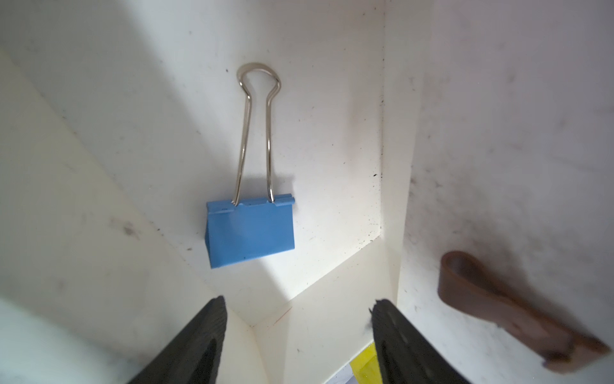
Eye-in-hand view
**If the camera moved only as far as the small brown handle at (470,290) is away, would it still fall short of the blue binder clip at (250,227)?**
yes

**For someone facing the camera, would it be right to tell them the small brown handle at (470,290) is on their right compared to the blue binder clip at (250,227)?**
no

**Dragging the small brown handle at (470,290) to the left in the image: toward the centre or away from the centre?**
toward the centre

